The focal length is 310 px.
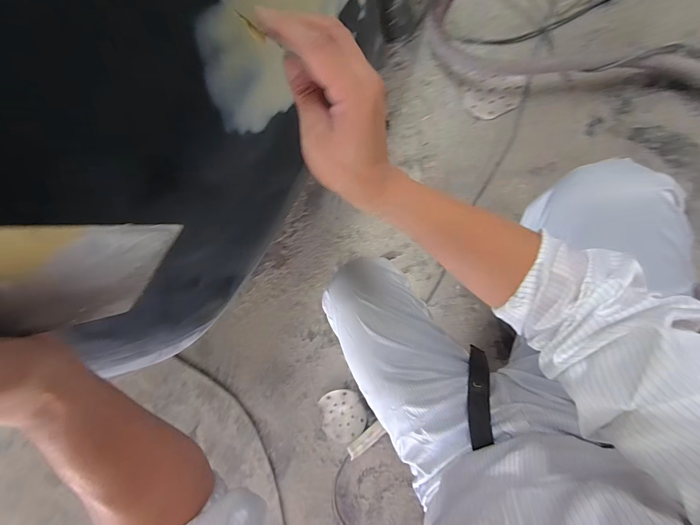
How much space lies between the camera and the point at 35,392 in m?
0.18

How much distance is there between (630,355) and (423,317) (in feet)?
1.24

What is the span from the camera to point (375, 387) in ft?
1.84

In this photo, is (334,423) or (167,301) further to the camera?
(334,423)

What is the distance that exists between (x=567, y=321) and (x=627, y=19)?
2.955 ft

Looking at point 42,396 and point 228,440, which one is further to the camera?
point 228,440

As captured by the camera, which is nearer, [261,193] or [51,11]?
[51,11]

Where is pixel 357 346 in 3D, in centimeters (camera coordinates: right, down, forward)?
(1.4, 15.5, 58.1)

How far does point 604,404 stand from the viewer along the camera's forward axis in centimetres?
22.7

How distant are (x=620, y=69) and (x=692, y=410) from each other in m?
0.83

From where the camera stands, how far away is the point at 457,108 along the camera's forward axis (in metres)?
0.82

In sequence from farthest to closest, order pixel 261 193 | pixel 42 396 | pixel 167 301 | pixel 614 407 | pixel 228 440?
pixel 228 440 → pixel 261 193 → pixel 167 301 → pixel 614 407 → pixel 42 396

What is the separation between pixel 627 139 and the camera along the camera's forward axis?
73.3 centimetres

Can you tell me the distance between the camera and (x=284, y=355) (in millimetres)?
911

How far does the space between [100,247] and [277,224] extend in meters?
0.33

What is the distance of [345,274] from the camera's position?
591mm

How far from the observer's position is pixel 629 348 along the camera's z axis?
22.9 centimetres

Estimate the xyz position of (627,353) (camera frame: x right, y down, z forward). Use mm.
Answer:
(202, 66, 228)

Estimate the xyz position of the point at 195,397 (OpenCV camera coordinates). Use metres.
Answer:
(-0.486, 0.424, 0.988)

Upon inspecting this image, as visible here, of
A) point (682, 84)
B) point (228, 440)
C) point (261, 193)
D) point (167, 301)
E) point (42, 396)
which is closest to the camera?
point (42, 396)

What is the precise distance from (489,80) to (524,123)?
0.14 metres

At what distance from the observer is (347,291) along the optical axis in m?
0.59

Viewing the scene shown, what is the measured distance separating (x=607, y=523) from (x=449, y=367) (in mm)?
330
